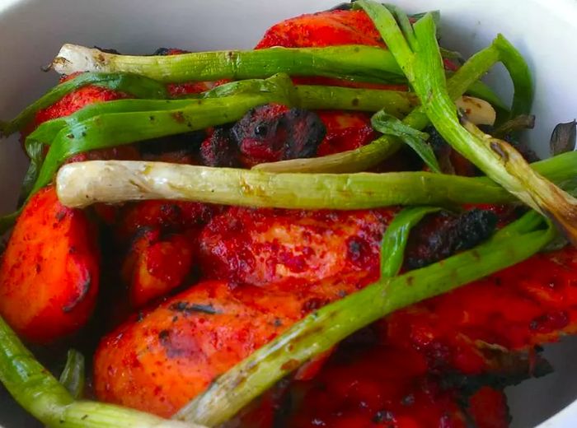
How wide should I open the fingers to get around the dark charred vegetable at (447, 235)? Answer in centimetres. Number only. 1.5
For a two-finger grasp, how wide is the green onion stalk at (186, 117)? Answer in centimetres. Number only. 1.2
What's the camera depth reading for the dark charred vegetable at (447, 235)? Answer in centimetres. Number only. 34.2
